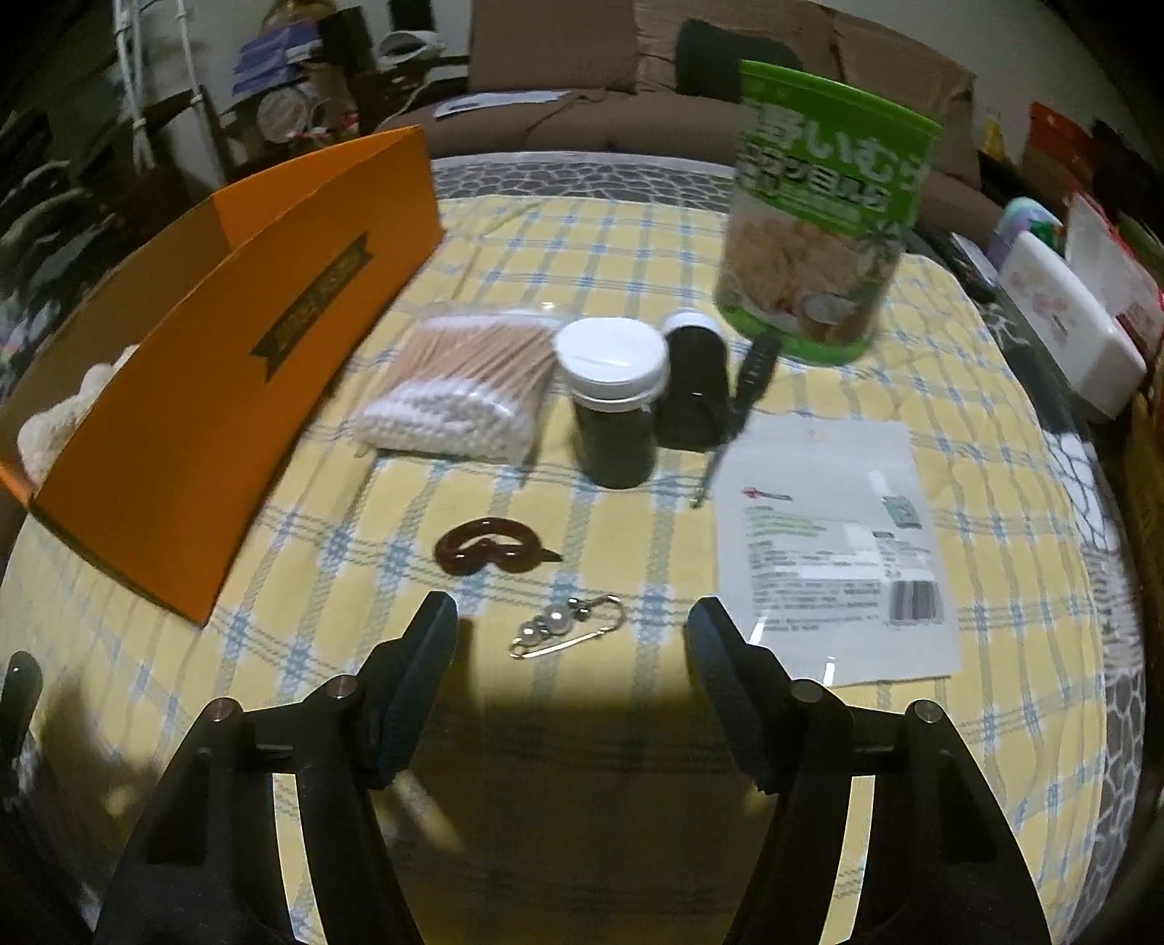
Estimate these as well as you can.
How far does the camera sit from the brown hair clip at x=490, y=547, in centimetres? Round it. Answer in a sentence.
Seen from the camera, the brown hair clip at x=490, y=547 lies at a depth of 15 centimetres.
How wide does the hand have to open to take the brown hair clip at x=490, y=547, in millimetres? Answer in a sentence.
The real width of the brown hair clip at x=490, y=547 is roughly 18 millimetres.
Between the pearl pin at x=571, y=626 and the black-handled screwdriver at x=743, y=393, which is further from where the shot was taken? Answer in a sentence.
Out of the black-handled screwdriver at x=743, y=393 and the pearl pin at x=571, y=626, the one further from the camera is the black-handled screwdriver.
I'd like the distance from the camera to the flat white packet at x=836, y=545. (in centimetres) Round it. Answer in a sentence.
Relative to the camera, the flat white packet at x=836, y=545 sits at a depth of 13 centimetres.
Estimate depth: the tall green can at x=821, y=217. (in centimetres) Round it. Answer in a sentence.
From the viewpoint of this photo, the tall green can at x=821, y=217 is 14 centimetres away.
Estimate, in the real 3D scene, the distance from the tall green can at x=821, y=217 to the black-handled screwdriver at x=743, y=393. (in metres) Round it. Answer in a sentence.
The direct distance between the tall green can at x=821, y=217 and the black-handled screwdriver at x=743, y=393 works out to 0.09 metres.
